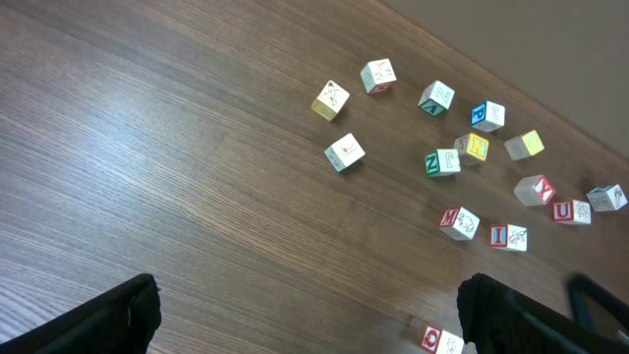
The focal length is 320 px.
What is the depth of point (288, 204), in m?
0.361
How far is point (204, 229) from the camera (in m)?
0.332
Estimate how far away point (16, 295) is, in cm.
28.1
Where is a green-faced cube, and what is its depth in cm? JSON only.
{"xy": [442, 158], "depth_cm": 39.1}
